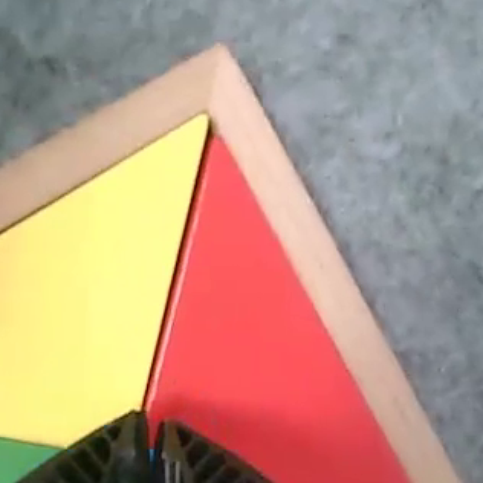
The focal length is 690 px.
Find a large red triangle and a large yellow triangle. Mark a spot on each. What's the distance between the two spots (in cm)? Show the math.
Large red triangle: pixel (266, 404), depth: about 14.2 cm
Large yellow triangle: pixel (23, 329), depth: about 13.1 cm
Gap in the image plane: about 5.0 cm
Depth gap = 14.2 - 13.1 = 1.1 cm
Distance = sqrt(gap in the image plane^2 + depth gap^2) = sqrt(5.0^2 + 1.1^2) = 5.1 cm
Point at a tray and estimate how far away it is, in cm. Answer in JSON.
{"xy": [312, 266], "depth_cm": 14.1}
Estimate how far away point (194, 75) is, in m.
0.13
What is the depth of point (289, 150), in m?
0.15
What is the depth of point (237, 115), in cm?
13.5
